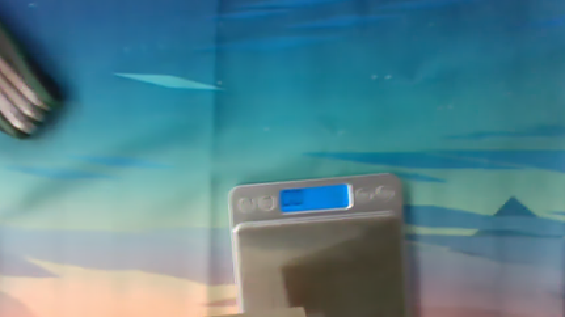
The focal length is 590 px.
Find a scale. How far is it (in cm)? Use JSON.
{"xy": [319, 227], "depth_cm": 36.0}
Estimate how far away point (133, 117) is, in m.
0.369
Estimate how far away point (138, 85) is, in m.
0.367
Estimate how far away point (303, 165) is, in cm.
36.8
